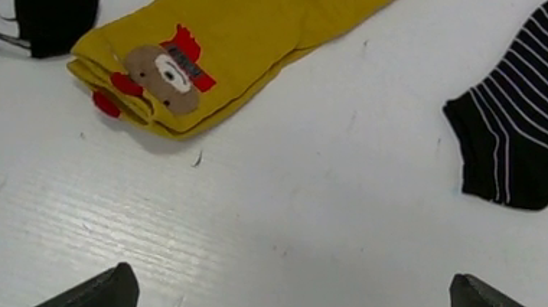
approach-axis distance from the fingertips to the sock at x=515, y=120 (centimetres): 23.7
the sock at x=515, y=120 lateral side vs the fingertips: right
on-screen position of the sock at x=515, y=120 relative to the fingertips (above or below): above
